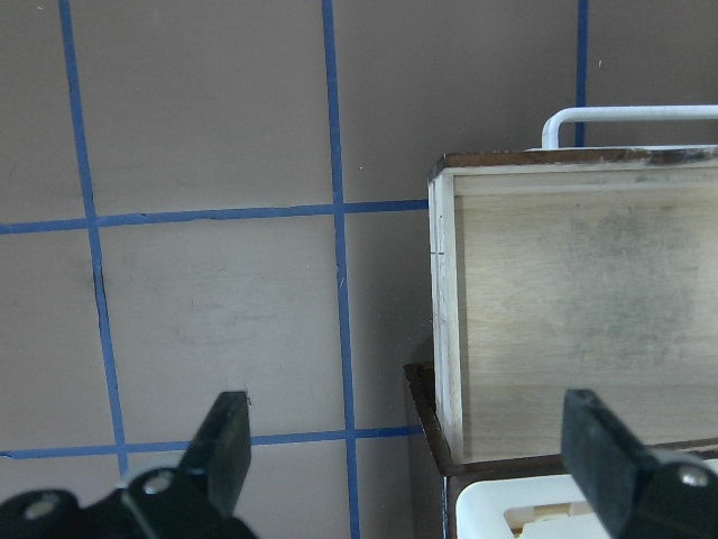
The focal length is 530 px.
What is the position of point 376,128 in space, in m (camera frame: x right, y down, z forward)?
(0.008, -0.134, 0.504)

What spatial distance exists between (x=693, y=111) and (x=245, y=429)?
395 mm

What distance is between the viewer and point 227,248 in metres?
0.52

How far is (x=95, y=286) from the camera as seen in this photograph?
516 mm

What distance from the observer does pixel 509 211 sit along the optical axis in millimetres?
414

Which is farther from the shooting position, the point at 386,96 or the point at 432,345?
the point at 432,345

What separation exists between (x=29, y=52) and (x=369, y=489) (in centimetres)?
54.3

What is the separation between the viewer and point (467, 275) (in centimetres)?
41.3

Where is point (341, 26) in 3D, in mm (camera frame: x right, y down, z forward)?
(-25, -226, 489)

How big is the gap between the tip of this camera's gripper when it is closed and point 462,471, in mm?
212

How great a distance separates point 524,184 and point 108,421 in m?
0.47

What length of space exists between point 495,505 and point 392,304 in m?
0.25

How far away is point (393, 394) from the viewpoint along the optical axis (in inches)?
21.46

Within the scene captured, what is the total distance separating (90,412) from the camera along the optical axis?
535 millimetres

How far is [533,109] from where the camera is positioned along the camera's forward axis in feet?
1.66

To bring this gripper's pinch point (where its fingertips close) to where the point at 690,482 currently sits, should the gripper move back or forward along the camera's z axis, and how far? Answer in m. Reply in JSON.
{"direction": "back", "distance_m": 0.066}

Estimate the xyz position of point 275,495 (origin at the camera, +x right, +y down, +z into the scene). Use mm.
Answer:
(-98, 242, 557)

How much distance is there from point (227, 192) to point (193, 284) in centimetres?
9.7

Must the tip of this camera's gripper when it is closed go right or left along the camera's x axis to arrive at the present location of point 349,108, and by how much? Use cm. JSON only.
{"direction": "left", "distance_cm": 2.9}

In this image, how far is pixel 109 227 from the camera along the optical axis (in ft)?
1.67

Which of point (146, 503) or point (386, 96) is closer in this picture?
point (146, 503)

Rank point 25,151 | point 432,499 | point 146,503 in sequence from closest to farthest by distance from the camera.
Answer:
1. point 146,503
2. point 432,499
3. point 25,151

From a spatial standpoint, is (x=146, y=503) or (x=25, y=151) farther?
(x=25, y=151)

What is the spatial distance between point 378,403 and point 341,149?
0.855 ft

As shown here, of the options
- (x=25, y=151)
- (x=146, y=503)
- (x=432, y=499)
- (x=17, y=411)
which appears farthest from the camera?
(x=17, y=411)

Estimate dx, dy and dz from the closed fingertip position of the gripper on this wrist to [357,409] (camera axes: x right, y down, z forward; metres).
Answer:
(-0.023, 0.108, 0.387)

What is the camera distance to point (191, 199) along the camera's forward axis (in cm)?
50.7
